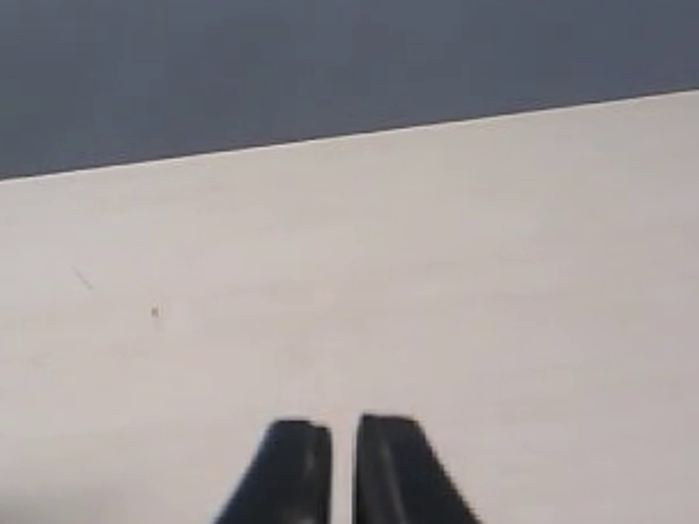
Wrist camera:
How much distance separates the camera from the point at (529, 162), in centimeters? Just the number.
62.7
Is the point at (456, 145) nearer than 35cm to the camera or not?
No
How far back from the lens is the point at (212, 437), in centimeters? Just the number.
45.5
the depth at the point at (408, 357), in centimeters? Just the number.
48.5
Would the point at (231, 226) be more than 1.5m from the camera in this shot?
No
